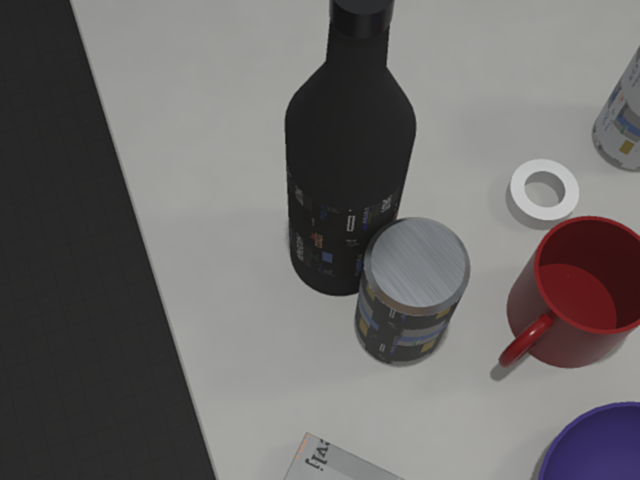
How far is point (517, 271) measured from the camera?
649mm

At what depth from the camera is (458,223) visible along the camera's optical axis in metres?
0.67

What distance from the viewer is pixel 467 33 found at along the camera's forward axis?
2.425ft

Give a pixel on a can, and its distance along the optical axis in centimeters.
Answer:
(409, 289), 51.1 centimeters

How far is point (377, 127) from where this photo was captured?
447mm

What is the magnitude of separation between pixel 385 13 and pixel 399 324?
8.57 inches

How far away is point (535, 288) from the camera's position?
559 millimetres

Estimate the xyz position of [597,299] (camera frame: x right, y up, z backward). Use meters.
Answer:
(0.209, -0.045, -0.637)

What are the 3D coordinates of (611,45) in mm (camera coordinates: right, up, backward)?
(255, 170, -736)

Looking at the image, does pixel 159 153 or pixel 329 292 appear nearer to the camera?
pixel 329 292

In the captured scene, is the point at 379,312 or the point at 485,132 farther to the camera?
the point at 485,132

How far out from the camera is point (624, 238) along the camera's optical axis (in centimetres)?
58.0

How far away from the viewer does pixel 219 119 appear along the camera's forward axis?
2.296 ft

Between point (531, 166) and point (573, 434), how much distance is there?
0.692 feet

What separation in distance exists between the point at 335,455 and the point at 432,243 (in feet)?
0.52

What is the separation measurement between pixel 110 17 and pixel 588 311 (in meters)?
0.47

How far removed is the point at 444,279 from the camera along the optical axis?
0.51 meters

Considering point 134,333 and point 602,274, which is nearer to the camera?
point 602,274
